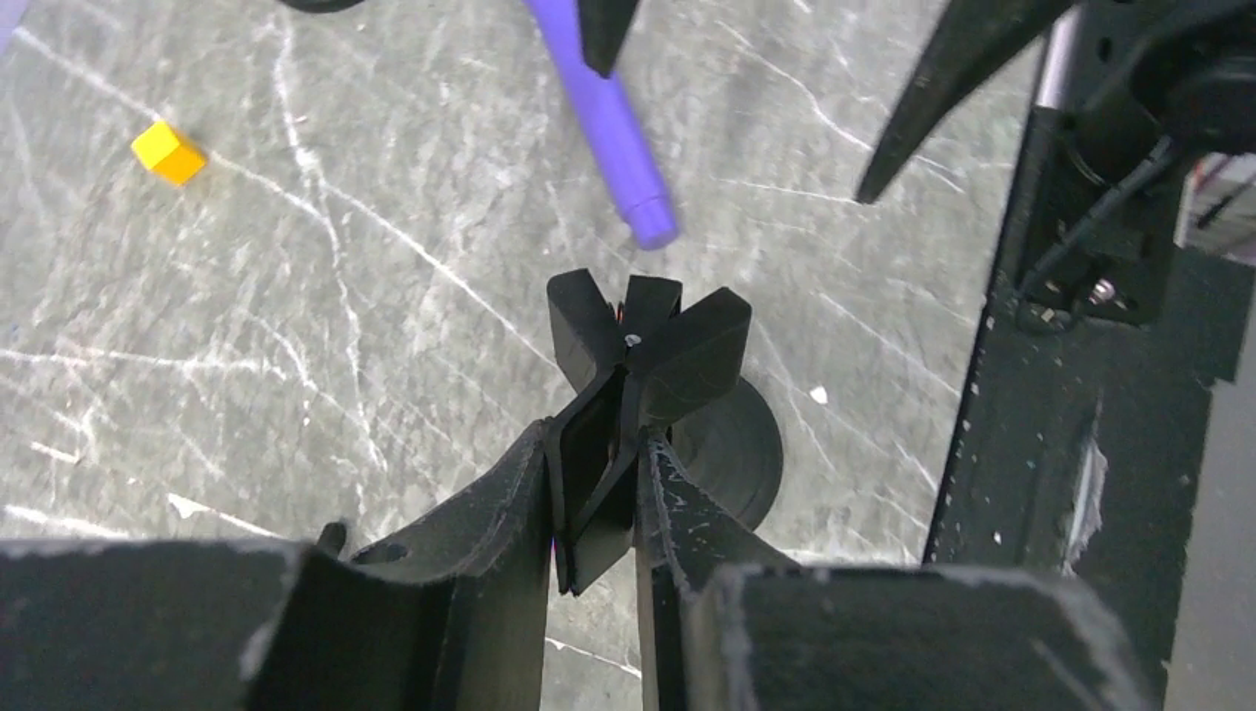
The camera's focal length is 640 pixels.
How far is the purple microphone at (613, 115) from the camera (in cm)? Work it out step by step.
Real size ≈ 3.0 cm
Opposite edges: (582, 128), (630, 108)
Apparent size = sqrt((630 - 582)^2 + (128 - 108)^2) = 52 px
Distance from the camera = focal length * real size / apparent size = 640 * 3.0 / 52 = 36.9 cm
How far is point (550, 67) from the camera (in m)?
0.42
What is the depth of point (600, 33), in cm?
18.8
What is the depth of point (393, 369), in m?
0.39
